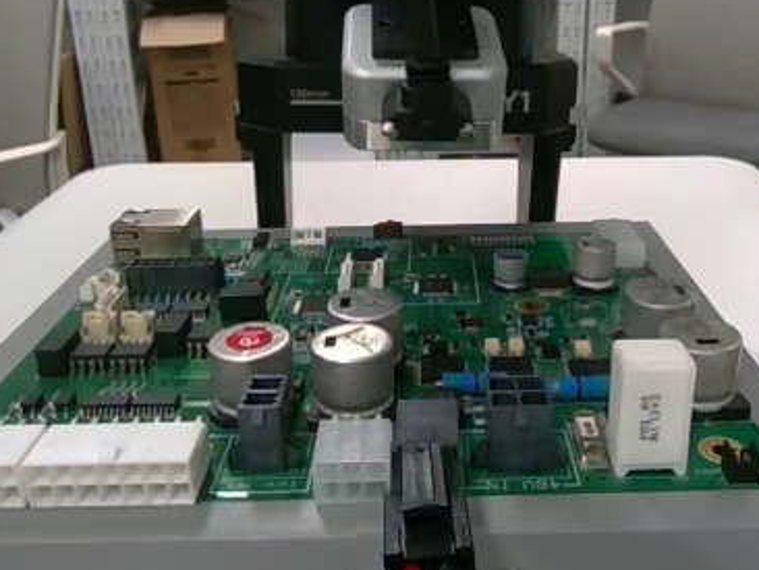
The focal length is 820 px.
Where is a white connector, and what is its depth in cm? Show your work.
Position in the image: (139, 465)
Edges: (21, 467), (208, 461)
Size in the image = sqrt((208 - 21)^2 + (467 - 461)^2) = 187 px
Real size ≈ 3.4 cm
Distance = focal length * real size / size in the image = 820 * 3.4 / 187 = 14.9 cm
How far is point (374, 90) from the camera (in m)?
0.190
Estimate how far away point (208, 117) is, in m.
2.427
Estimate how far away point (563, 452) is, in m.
0.164
